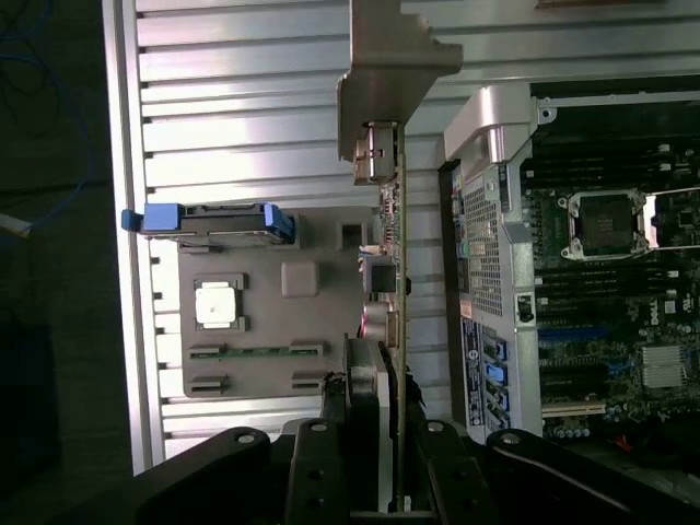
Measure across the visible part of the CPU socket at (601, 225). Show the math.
Real size: about 8.1 cm
Edge pixels: (569, 227), (643, 223)
Size in pixels = sqrt((643 - 569)^2 + (227 - 223)^2) = 74 px
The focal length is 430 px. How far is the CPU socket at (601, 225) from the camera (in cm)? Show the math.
Depth = focal length * real size / size in pixels = 430 * 8.1 / 74 = 47.1 cm
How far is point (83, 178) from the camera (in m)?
1.35
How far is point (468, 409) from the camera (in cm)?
47.0
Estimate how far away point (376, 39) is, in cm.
9.3
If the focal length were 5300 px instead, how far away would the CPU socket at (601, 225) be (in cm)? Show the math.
Depth = focal length * real size / size in pixels = 5300 * 8.1 / 74 = 580.1 cm
